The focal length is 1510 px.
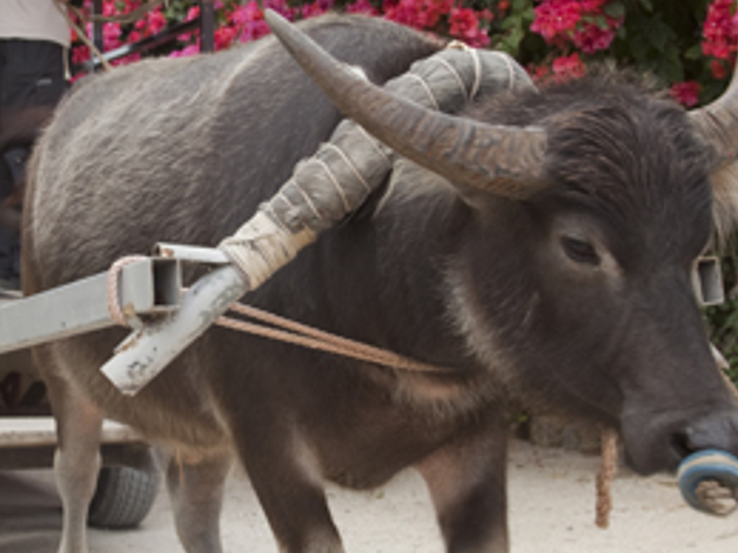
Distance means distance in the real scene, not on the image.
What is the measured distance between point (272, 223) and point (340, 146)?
0.79ft

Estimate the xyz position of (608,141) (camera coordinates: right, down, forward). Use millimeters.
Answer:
(436, -250, 2835)

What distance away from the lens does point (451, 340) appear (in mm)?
3059

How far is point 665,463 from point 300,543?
3.05 ft

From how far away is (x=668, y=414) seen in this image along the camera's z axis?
268 centimetres

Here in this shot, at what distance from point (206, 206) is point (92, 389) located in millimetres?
837

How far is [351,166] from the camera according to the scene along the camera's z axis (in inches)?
119

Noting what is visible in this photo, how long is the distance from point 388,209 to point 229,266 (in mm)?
446

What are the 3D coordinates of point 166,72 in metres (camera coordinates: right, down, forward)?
(-0.58, -0.58, 4.29)

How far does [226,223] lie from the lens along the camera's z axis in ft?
11.3

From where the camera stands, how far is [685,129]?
2959 mm

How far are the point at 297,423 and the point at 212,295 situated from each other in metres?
0.64

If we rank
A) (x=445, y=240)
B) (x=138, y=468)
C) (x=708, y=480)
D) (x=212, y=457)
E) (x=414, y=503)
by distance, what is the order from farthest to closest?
(x=414, y=503), (x=138, y=468), (x=212, y=457), (x=445, y=240), (x=708, y=480)

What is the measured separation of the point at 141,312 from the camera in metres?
2.75

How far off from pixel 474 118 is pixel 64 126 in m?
1.86

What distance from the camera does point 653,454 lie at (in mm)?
2671

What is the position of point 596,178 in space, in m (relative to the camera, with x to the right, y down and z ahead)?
(0.41, -0.18, 2.80)

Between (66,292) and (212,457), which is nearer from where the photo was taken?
(66,292)

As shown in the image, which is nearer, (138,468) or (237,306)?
(237,306)

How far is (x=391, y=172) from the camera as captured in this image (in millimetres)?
3128

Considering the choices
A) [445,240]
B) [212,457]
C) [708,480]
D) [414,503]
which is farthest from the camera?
[414,503]

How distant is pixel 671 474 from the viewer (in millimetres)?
2708

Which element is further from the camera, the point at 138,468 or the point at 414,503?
the point at 414,503
